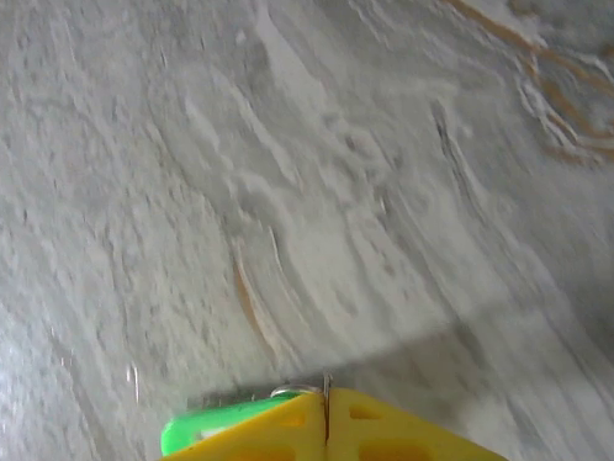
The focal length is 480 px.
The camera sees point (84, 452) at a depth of 13 centimetres.
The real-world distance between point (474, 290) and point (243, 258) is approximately 5 centimetres.
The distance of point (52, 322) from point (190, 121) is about 7 centimetres.
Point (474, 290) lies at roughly 10 centimetres from the camera.
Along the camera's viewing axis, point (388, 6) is 10 centimetres out.
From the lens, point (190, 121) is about 11 centimetres away.
